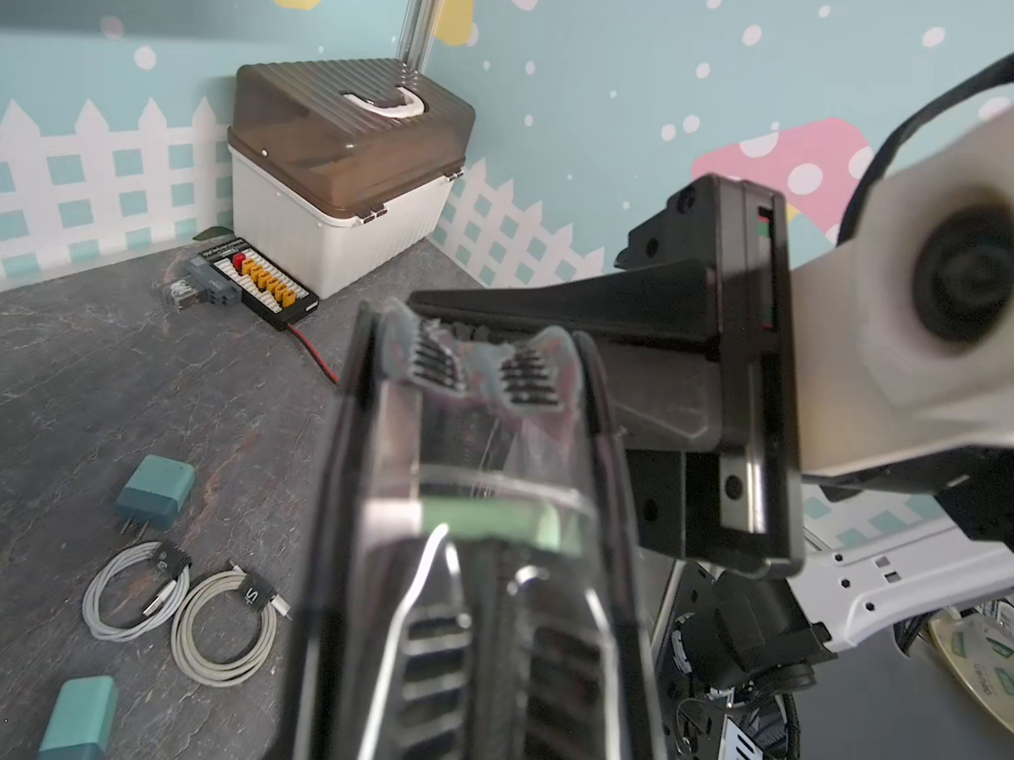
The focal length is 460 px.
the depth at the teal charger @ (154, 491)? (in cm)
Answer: 37.3 centimeters
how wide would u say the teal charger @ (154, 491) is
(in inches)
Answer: 1.9 inches
